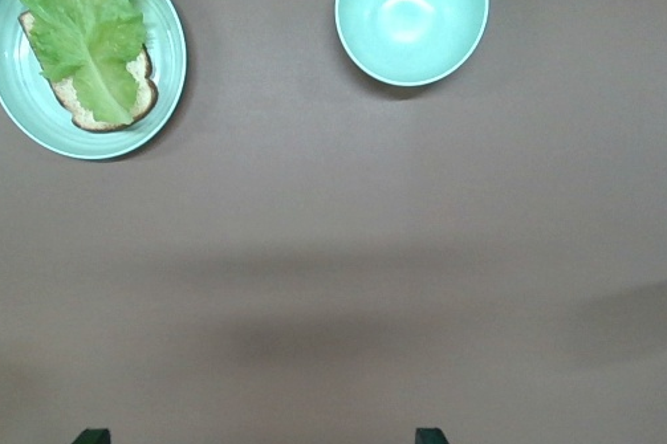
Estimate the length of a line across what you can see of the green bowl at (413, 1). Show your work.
True span ~ 13.4 cm
Edge pixels: (336, 5), (488, 5)
Apparent span = 488 - 336 = 152 px
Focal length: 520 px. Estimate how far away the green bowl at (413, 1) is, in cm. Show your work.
Distance = focal length * true span / apparent span = 520 * 13.4 / 152 = 45.8 cm
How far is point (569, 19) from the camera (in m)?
0.50
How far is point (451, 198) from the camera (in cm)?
53.4
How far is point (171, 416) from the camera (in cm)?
58.9
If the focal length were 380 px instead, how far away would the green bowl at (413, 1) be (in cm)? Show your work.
Distance = focal length * true span / apparent span = 380 * 13.4 / 152 = 33.5 cm
